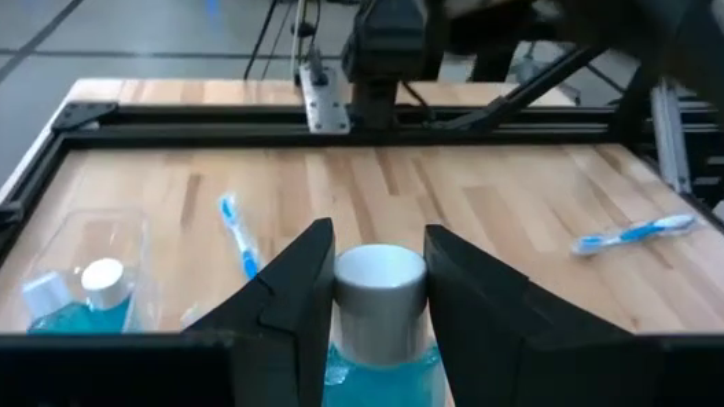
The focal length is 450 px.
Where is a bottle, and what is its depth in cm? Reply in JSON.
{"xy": [383, 371], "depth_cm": 9.7}
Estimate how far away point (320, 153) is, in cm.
54.4
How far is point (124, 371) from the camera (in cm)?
3.6
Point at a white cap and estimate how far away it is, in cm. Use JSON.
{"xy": [106, 288], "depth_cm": 26.0}
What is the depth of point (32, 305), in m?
0.26
